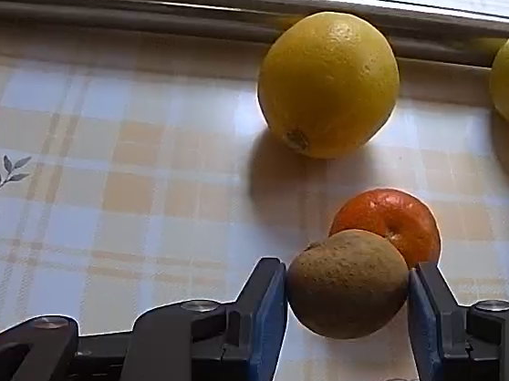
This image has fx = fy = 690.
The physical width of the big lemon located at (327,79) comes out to 5.3 cm.
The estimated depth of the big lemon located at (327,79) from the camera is 25.6 cm.
